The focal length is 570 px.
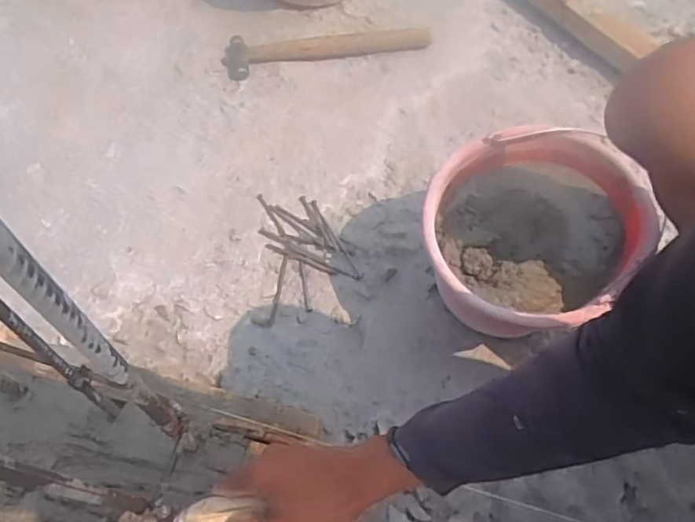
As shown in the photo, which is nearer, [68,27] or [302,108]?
[302,108]

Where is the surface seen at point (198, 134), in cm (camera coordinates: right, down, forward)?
(-23.0, -19.4, 88.0)

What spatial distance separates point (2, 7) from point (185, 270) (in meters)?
0.685

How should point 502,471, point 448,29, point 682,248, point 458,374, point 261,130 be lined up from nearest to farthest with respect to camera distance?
1. point 682,248
2. point 502,471
3. point 458,374
4. point 261,130
5. point 448,29

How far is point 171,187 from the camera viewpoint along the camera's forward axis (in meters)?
0.815

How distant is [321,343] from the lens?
2.266ft

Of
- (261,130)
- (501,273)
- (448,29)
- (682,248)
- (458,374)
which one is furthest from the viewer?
(448,29)

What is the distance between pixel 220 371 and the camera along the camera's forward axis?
67.1 cm

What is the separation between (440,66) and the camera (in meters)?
0.936

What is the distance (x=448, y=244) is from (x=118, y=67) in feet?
2.153

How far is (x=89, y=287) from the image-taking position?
71.6 centimetres

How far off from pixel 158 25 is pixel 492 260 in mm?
728

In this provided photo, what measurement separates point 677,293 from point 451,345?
0.367 metres

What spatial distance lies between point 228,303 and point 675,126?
515 millimetres

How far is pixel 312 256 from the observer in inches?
29.51

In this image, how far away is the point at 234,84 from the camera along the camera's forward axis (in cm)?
92.1

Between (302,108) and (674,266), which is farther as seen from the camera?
(302,108)

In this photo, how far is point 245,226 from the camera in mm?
773

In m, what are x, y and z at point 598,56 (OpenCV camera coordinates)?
(0.426, -0.348, 0.971)

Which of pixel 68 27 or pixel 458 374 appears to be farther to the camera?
pixel 68 27

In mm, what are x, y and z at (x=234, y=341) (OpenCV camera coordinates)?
(-137, 98, 692)

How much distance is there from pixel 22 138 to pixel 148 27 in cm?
28.4

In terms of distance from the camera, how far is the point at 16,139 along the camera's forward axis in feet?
2.782
